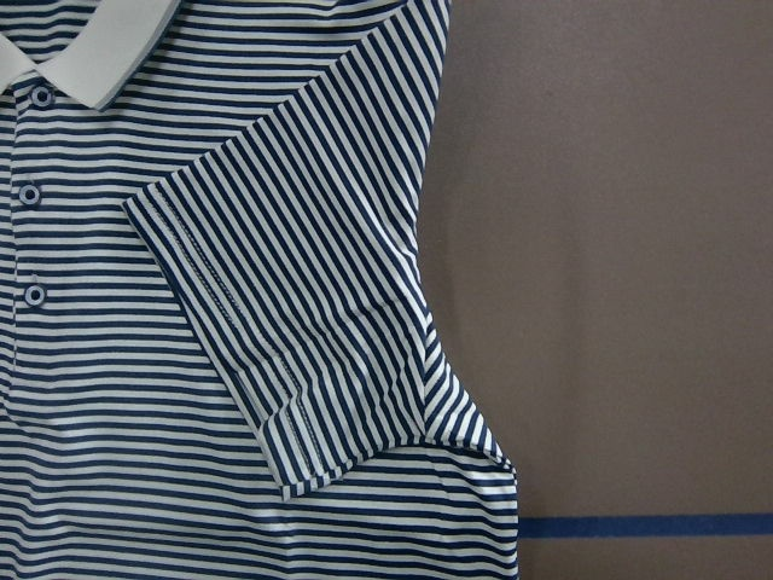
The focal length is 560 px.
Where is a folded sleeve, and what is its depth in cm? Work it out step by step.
Location: (302, 279)
Endpoints: (286, 100), (332, 483)
Size in the image = √((332 − 286)² + (483 − 100)²) = 386 px
True size ≈ 18.3 cm
Distance = focal length × true size / size in the image = 560 × 18.3 / 386 = 26.5 cm
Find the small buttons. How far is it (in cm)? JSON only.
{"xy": [34, 195], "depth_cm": 28.0}
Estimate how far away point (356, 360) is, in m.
0.26
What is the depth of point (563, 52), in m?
0.26
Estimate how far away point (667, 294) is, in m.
0.26
